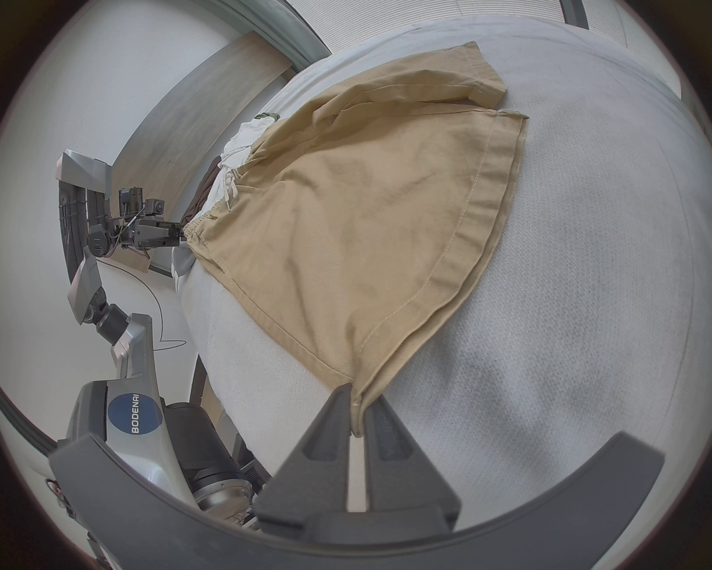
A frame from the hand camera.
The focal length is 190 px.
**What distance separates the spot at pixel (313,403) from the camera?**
Around 0.118 m.

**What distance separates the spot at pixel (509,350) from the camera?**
Around 0.072 m.

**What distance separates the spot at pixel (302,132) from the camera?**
Around 0.207 m.

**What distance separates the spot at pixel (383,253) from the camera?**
Around 0.121 m.

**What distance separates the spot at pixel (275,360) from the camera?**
Around 0.148 m.

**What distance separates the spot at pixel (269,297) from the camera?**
Around 0.167 m.

